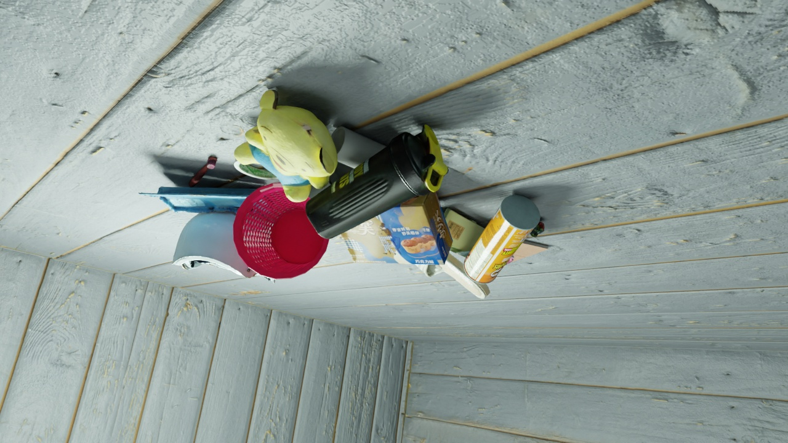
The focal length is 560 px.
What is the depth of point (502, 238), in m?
1.060
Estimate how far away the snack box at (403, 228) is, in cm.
109.7
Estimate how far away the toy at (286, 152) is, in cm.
84.5
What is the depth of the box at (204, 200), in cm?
118.3
